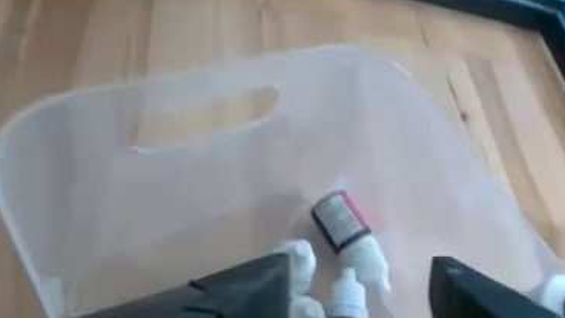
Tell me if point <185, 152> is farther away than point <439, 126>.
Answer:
No
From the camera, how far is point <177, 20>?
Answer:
Roughly 288 mm
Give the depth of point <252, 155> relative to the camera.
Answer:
Roughly 245 mm
